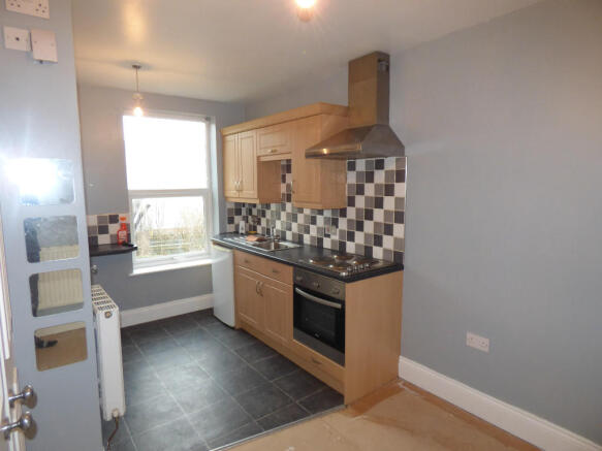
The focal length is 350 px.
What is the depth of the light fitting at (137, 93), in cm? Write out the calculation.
Endpoints: (137, 64), (138, 116)
Actual size: about 42.1 cm
Apparent size = sqrt((138 - 137)^2 + (116 - 64)^2) = 52 px
Distance from the camera = focal length * actual size / apparent size = 350 * 42.1 / 52 = 283.4 cm
